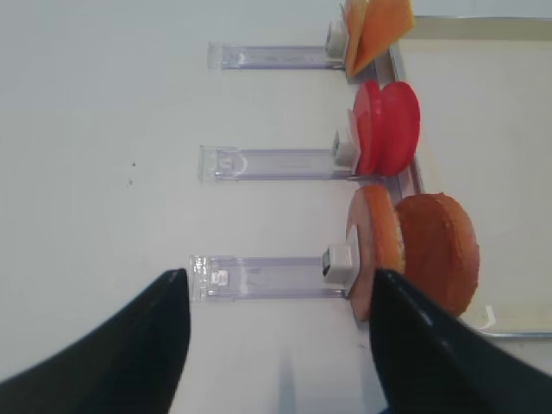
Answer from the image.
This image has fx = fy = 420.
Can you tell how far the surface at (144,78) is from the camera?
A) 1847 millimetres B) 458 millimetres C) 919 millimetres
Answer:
B
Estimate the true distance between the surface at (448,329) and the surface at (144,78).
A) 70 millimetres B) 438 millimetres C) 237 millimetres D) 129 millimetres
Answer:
B
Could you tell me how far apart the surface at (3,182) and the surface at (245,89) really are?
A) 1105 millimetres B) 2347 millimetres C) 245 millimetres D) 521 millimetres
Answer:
C
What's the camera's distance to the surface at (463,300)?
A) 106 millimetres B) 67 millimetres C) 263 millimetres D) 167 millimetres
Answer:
C
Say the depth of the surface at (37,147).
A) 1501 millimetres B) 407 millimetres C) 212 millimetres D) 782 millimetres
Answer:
B
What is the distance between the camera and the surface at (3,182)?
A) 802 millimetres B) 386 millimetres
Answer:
B
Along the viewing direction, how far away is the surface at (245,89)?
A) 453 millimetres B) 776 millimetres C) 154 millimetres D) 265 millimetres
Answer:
A
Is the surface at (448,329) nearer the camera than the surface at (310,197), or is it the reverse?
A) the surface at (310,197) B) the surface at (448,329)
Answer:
B
